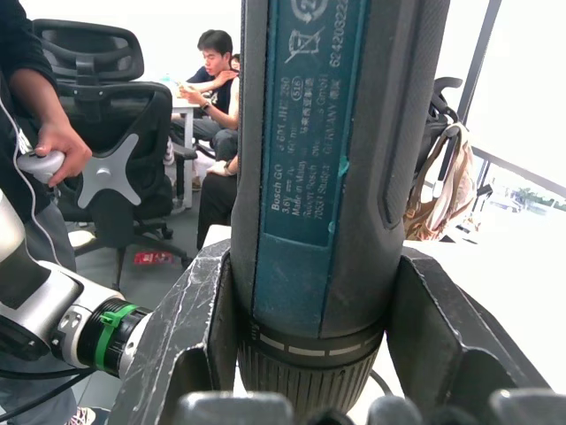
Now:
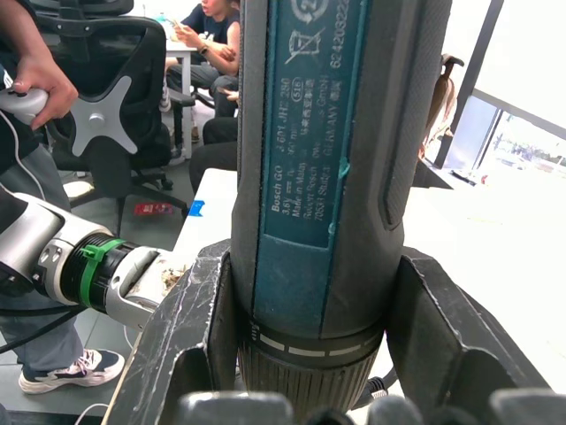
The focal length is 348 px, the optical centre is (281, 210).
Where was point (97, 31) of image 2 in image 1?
[110, 95]
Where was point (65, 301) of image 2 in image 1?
[78, 364]
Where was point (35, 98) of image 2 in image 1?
[53, 159]
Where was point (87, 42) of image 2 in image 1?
[100, 105]
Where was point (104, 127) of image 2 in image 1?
[110, 180]
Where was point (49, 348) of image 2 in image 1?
[43, 407]
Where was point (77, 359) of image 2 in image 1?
[70, 418]
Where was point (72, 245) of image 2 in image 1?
[90, 311]
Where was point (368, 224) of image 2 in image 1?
on the gripper
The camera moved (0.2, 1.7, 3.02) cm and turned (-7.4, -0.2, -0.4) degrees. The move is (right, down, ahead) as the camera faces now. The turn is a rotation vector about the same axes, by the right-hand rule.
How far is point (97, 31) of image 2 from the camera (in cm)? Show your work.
In image 1: (110, 95)
Lens distortion: small
Without the rotation = (110, 95) rotated by (7.4, 0.2, 0.4) degrees = (103, 42)
Parallax in y = 42 - 31 = 11 px
Pixels from centre = 42 - 210 = -168 px
Depth = (focal length * move down - pixels from centre * move ahead) / parallax = (348 * 1.7 - (-168) * 3.02) / 11 = (591.6 - (-507.36)) / 11 = 1098.96 / 11 = 99.9 cm
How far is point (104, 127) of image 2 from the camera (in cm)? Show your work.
In image 1: (110, 180)
Lens distortion: small
Without the rotation = (110, 180) rotated by (7.4, 0.2, 0.4) degrees = (108, 133)
Parallax in y = 133 - 127 = 6 px, too small to triangulate
Depth ≈ 119.6 cm
